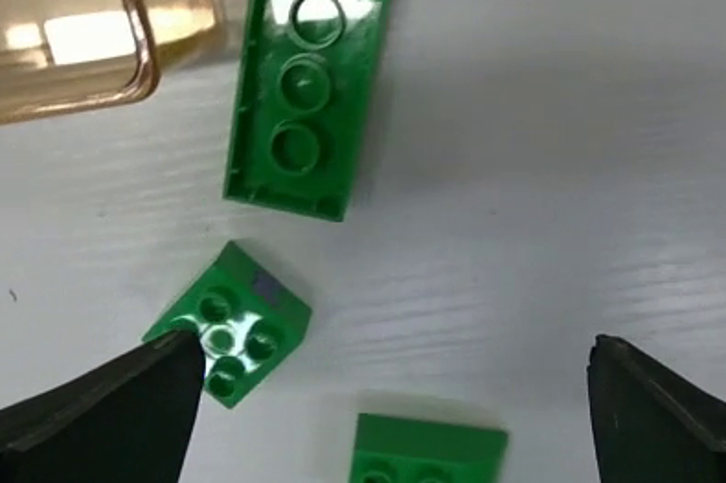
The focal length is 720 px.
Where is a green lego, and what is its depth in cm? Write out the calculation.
Location: (315, 22)
Opposite edges: (241, 69), (370, 88)
Size in the image = √((370 - 241)² + (88 - 69)²) = 130 px
True size ≈ 3.1 cm
Distance from the camera = focal length × true size / size in the image = 720 × 3.1 / 130 = 17.2 cm
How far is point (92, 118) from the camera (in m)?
0.189
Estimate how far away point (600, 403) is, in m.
0.137
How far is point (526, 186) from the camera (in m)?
0.196
